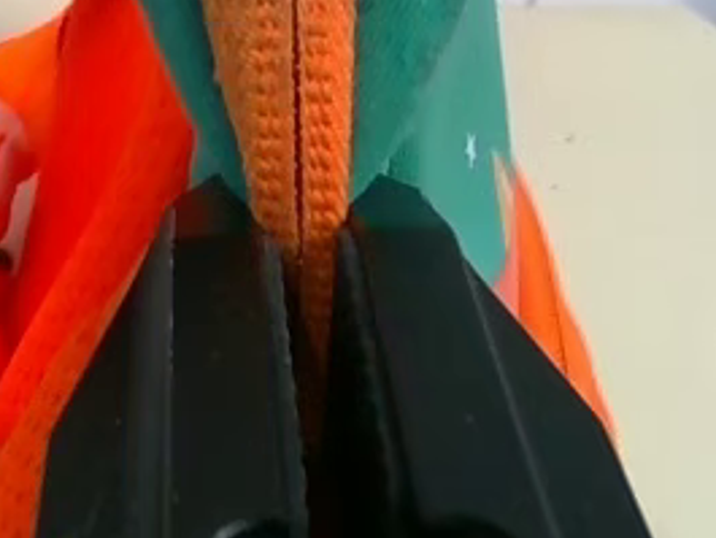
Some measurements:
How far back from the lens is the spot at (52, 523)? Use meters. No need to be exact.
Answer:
Depth: 0.06 meters.
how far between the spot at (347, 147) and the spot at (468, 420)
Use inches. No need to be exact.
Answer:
Somewhere around 1 inch.
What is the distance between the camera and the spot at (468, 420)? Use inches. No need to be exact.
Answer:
The camera is 3 inches from the spot at (468, 420).
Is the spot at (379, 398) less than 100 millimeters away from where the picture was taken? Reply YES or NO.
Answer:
YES
